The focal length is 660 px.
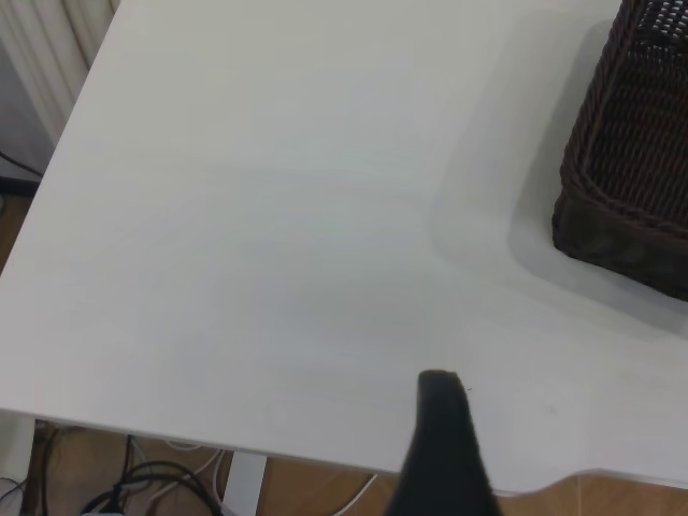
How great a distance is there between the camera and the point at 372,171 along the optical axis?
0.567m

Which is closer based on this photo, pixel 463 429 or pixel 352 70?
pixel 463 429

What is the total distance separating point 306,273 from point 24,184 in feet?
3.687

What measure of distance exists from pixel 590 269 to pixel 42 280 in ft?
1.410

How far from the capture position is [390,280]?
522mm

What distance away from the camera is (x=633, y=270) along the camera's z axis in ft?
1.660

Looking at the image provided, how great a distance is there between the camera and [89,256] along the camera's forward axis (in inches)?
20.44

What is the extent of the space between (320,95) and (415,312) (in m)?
0.225

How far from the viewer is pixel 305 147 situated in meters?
0.574

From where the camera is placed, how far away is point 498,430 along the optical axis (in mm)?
473

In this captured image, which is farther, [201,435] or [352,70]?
[352,70]

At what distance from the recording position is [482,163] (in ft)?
1.886

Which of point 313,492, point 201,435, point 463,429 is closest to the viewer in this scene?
point 463,429

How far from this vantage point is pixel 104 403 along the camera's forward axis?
0.469m

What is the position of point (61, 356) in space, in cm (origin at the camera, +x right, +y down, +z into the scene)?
(-21.0, 6.6, 48.3)

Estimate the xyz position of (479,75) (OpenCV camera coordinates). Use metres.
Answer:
(0.120, -0.178, 0.618)

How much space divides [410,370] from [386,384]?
0.021 meters

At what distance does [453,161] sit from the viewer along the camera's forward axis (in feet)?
1.885

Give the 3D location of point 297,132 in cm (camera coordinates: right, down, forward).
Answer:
(-4.8, -11.8, 58.1)

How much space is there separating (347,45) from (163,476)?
40.65 inches

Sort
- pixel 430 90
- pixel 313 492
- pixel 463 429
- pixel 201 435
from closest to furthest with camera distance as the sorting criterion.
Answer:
pixel 463 429 < pixel 201 435 < pixel 430 90 < pixel 313 492

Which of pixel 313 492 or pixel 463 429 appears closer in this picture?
pixel 463 429

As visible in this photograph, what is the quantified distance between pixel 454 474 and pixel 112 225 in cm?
49.1
